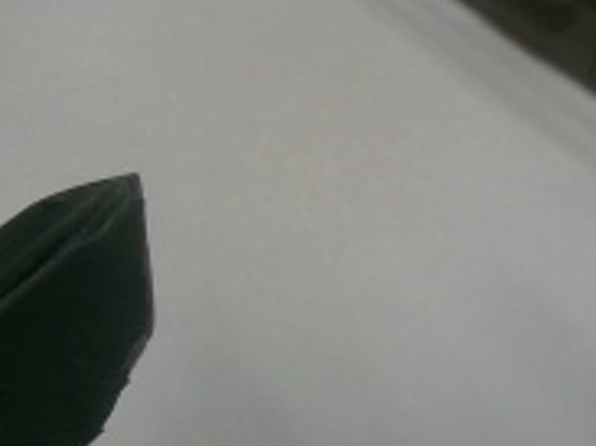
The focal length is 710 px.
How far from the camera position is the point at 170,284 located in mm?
196

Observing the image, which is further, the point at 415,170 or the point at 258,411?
the point at 415,170

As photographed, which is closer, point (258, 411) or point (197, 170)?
point (258, 411)

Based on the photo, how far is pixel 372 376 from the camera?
17.9 cm

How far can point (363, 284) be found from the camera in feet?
0.648

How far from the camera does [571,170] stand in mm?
232

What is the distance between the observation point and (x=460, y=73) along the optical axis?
10.50 inches

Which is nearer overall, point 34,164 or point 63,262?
point 63,262

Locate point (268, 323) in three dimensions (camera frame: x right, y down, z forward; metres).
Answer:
(-0.007, 0.026, 0.188)

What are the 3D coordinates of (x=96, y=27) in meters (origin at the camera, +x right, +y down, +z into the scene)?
(-0.074, -0.073, 0.273)

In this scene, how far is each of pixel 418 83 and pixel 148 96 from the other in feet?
0.316

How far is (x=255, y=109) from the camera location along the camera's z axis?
9.69 inches

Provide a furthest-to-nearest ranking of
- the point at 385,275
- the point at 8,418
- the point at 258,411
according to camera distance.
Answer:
the point at 385,275, the point at 258,411, the point at 8,418

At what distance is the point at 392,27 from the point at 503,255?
123mm

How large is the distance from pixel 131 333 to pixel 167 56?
191 millimetres

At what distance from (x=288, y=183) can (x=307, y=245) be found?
1.01 inches

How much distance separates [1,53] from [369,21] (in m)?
0.136

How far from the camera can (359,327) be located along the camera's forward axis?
18.8cm

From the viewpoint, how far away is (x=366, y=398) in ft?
0.573

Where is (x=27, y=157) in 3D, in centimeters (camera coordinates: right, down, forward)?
(-7.9, -2.0, 22.5)

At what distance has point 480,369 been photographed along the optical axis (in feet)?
0.592

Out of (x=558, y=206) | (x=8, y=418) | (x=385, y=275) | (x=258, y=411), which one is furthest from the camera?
(x=558, y=206)
